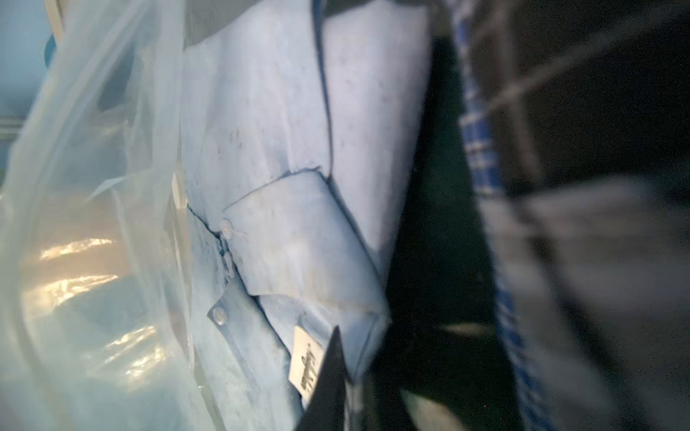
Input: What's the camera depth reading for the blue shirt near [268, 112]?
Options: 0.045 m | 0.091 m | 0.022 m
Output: 0.091 m
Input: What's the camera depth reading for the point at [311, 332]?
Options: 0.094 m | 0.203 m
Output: 0.094 m
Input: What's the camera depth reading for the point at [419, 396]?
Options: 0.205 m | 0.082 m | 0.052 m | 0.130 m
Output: 0.082 m
